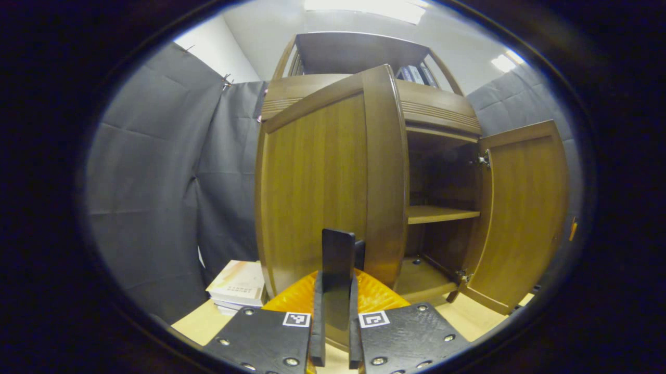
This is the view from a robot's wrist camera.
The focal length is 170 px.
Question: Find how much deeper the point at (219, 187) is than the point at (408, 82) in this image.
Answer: around 46.5 cm

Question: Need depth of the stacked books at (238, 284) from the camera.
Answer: around 38.6 cm

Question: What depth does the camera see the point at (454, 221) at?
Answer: around 45.3 cm

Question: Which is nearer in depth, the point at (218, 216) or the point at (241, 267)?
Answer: the point at (241, 267)

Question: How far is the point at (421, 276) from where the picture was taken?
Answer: around 46.8 cm

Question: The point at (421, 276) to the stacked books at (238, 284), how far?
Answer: around 63.1 cm

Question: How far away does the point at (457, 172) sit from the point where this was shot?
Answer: around 44.2 cm

